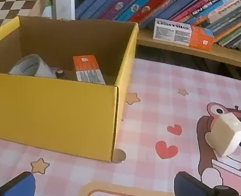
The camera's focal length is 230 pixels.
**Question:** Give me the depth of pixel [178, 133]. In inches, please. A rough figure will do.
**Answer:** 14 inches.

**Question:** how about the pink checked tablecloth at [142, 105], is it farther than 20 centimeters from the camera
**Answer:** Yep.

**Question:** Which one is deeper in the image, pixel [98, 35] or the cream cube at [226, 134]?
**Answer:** Pixel [98, 35].

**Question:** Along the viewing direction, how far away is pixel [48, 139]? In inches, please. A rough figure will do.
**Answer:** 11 inches.

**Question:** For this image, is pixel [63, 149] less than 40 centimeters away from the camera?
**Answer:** Yep.

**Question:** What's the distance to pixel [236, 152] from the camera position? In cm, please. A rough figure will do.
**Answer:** 33 centimeters.

